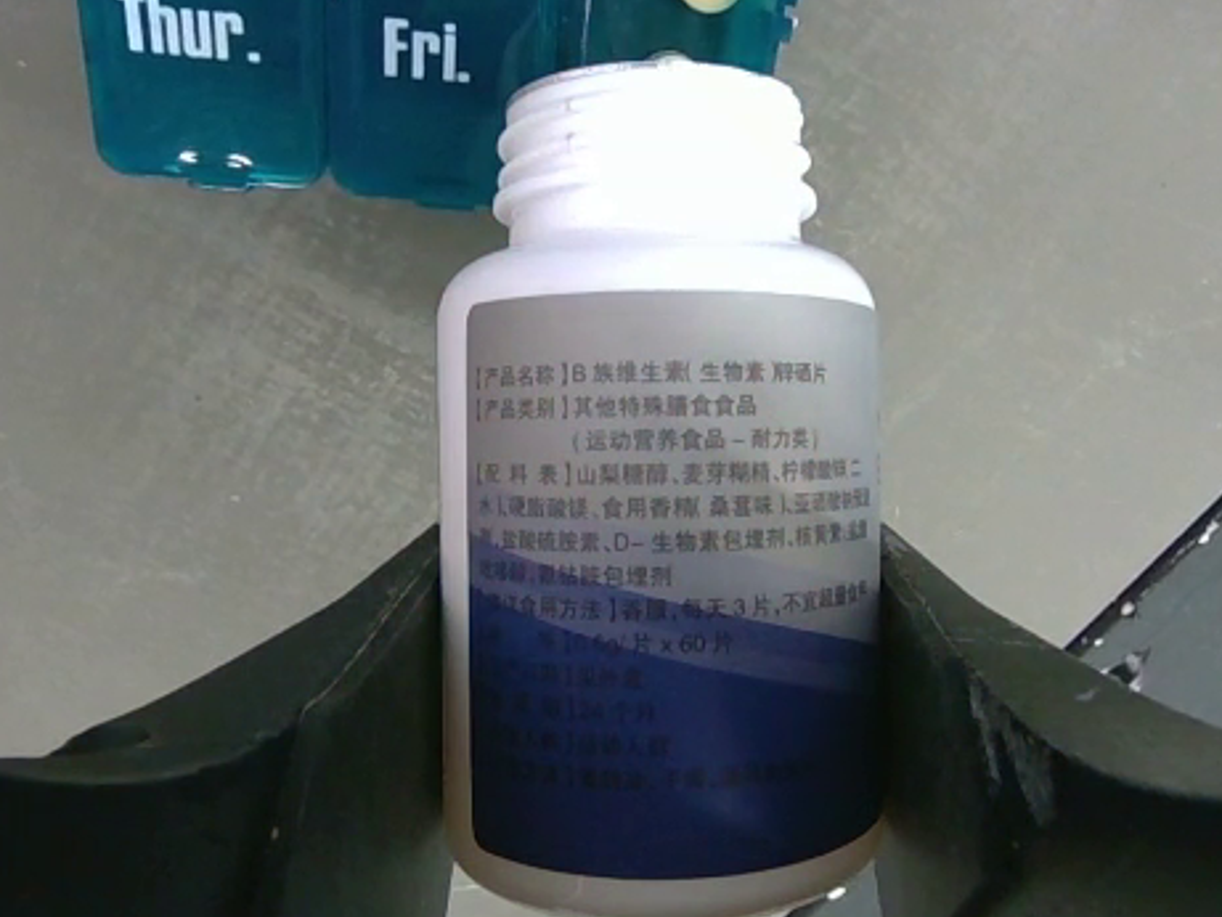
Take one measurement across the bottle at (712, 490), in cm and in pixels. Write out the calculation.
Physical size ~ 4.6 cm
Edge pixels: (440, 494), (875, 489)
Apparent size = sqrt((875 - 440)**2 + (494 - 489)**2) = 435 px
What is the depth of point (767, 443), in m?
0.100
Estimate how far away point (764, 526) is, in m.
0.099
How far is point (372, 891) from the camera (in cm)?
9.0
